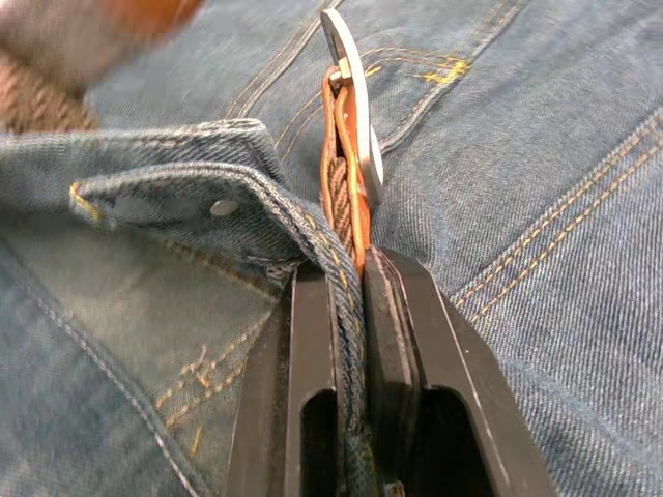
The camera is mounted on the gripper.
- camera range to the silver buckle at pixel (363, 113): 0.097 m
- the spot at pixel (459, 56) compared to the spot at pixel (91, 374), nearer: the spot at pixel (91, 374)
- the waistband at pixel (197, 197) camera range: 0.089 m
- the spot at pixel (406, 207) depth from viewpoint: 0.126 m
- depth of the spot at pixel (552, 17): 0.155 m
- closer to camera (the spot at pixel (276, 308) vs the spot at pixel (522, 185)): the spot at pixel (276, 308)
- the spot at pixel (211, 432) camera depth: 0.098 m
